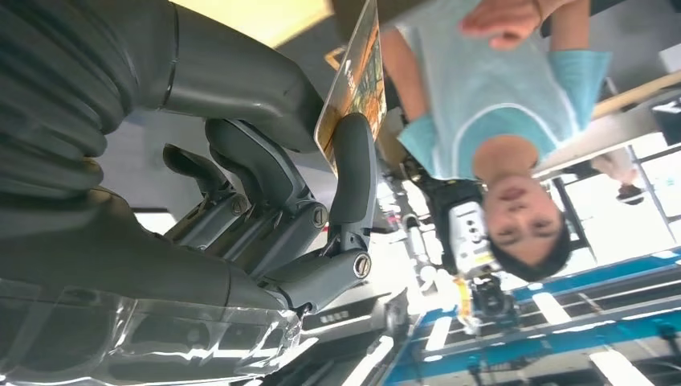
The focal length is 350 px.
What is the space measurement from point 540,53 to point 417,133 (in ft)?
1.00

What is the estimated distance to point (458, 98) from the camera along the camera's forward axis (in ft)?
2.59

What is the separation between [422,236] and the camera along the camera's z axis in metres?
1.98

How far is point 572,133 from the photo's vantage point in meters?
0.74

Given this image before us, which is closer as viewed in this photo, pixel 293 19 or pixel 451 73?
pixel 293 19

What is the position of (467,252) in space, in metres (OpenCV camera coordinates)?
(0.695, 0.293, 1.869)

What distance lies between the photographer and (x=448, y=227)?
75.71 inches

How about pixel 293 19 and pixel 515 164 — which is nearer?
pixel 293 19

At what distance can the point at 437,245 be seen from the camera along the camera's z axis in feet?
6.62

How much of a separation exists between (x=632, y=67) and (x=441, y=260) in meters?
1.83

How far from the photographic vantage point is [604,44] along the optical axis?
2.32 metres

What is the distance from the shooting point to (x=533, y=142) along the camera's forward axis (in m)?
0.75

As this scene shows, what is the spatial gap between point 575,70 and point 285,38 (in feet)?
1.95

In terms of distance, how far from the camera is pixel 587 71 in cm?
70.5

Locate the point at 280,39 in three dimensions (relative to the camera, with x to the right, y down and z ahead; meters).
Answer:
(-0.098, -0.266, 0.579)

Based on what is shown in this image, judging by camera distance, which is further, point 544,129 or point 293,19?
point 544,129

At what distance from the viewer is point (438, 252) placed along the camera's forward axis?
2005 millimetres

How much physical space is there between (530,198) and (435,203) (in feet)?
4.26

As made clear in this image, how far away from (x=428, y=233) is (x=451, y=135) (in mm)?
1295

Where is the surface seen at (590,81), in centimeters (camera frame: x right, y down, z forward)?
(52.1, -24.1, 71.1)

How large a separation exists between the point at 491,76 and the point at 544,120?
0.14 metres
